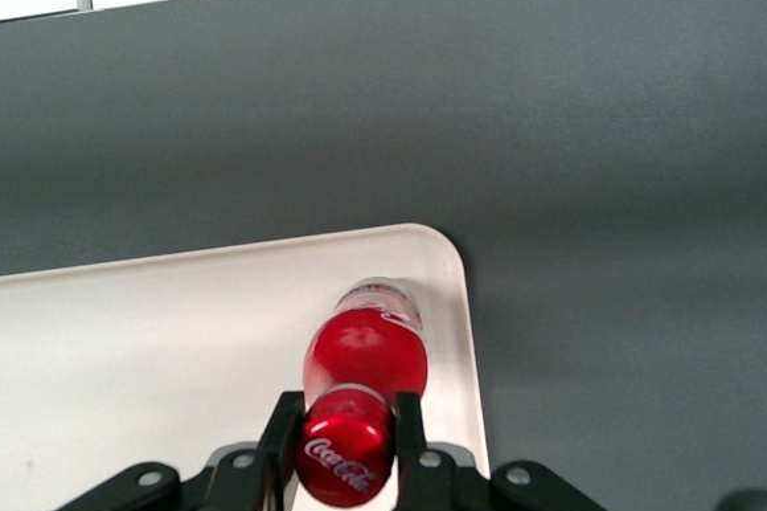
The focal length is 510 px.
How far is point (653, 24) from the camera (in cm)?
33.9
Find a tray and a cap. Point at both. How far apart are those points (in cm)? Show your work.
Tray: pixel (97, 370), depth ≈ 34.2 cm
Cap: pixel (347, 450), depth ≈ 12.6 cm
Difference across the image ≈ 18.4 cm
Depth difference = 34.2 - 12.6 = 21.6 cm
Straight-line distance = √(difference across the image² + depth difference²) = √(18.4² + 21.6²) = 28.4 cm
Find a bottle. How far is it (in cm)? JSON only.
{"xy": [366, 356], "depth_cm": 17.6}
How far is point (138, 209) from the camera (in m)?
0.346
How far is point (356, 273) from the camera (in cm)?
33.7
